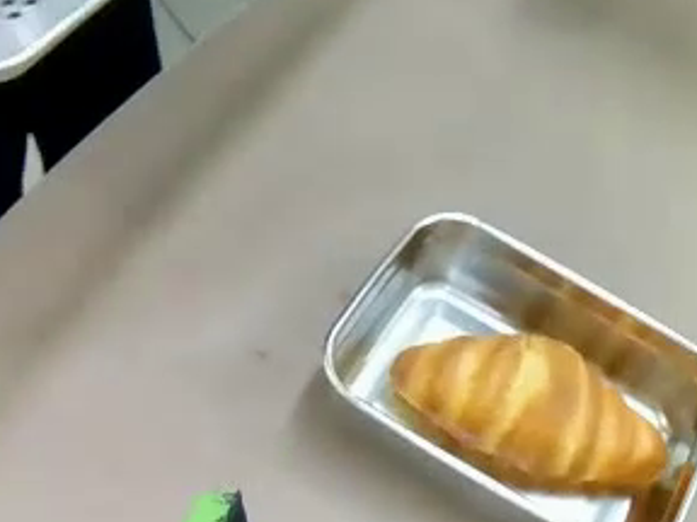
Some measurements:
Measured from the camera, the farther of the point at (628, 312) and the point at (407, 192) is the point at (407, 192).
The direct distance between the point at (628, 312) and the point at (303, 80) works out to 271 mm.
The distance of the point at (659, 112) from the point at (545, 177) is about 126 mm.
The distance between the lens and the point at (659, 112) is 613 mm.
